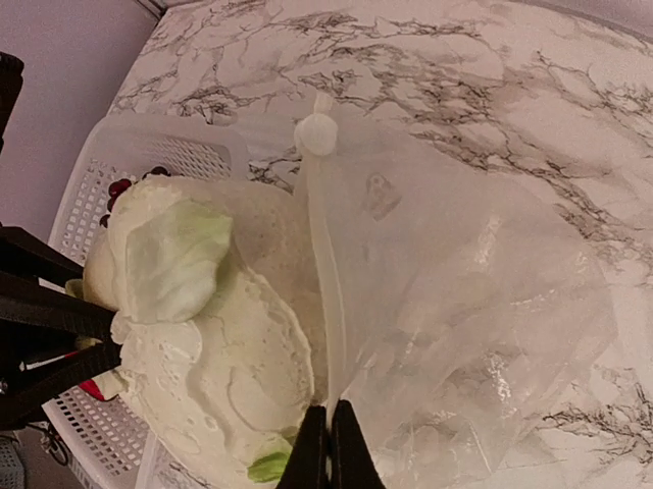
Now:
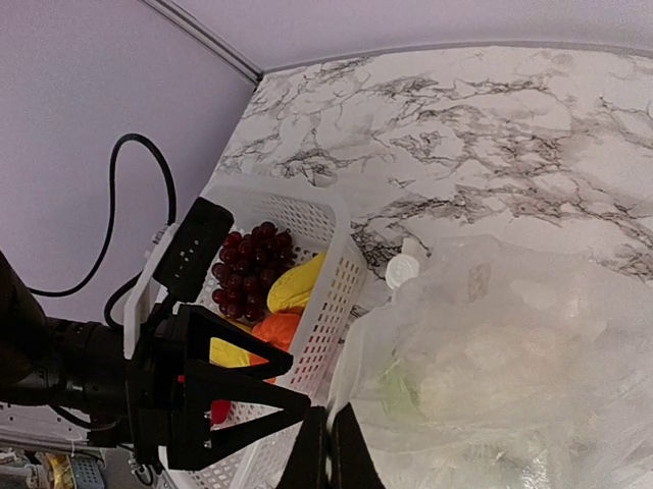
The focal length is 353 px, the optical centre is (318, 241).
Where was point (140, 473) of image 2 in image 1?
[54, 451]
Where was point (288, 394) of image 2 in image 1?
moved
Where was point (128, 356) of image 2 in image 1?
out of view
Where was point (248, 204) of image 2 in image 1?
[139, 147]
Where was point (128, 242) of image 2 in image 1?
[17, 197]
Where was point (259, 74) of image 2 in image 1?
[163, 9]
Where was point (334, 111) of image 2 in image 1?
[238, 46]
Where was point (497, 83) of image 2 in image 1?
[424, 24]
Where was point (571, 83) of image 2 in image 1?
[507, 33]
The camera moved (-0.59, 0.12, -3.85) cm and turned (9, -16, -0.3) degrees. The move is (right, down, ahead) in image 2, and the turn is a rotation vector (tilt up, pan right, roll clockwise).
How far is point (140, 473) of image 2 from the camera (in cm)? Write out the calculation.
Match in image 1: (54, 451)
Lens distortion: too large to triangulate
Depth ~ 52.5 cm
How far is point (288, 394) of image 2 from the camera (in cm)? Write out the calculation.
Match in image 1: it moved, so can't triangulate
Depth ~ 18.6 cm
